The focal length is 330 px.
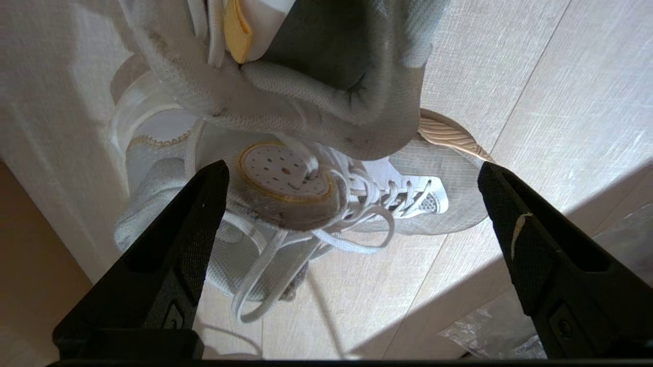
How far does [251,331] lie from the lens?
0.456m

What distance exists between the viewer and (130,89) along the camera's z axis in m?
0.210

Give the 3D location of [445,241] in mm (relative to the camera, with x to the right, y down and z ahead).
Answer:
(138, 68, 386)

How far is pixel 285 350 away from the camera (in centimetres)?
50.1

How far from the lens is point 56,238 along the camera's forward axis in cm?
29.3

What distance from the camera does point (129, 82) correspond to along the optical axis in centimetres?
21.3

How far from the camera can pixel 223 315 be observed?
41.9 centimetres

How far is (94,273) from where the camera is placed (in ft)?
1.078

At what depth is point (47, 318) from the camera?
0.276 metres

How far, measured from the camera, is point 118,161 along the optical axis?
0.820 feet
